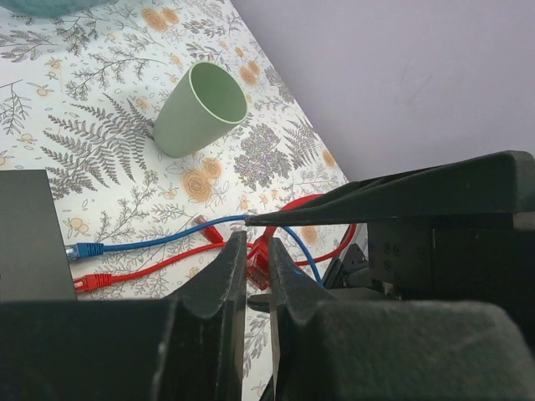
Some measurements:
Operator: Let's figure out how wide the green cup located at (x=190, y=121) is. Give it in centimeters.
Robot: 6.9
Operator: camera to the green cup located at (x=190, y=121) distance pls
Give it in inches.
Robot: 13.4
